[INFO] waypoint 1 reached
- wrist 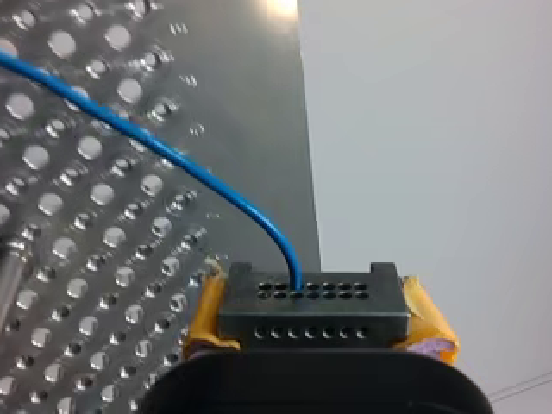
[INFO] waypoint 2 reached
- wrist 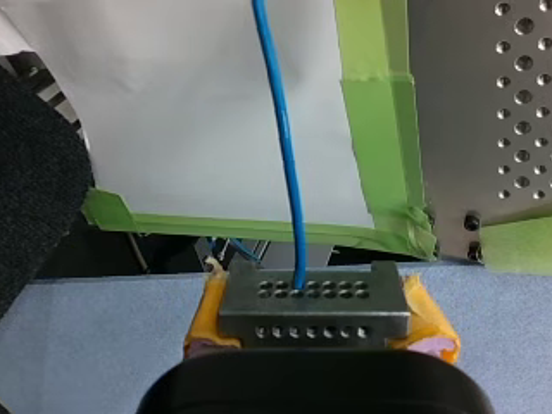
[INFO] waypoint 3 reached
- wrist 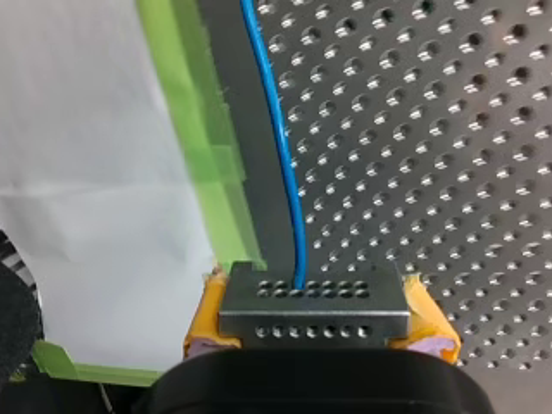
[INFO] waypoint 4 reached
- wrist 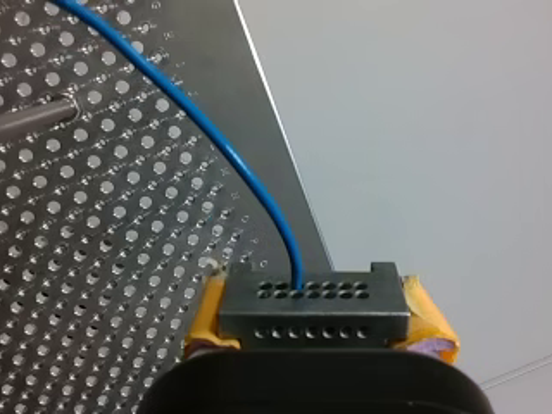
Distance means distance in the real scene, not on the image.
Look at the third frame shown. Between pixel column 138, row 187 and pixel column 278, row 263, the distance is 120 mm.
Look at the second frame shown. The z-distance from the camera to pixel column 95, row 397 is 569 mm.
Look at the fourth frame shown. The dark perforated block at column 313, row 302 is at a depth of 111 mm.
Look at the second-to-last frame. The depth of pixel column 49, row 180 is 446 mm.
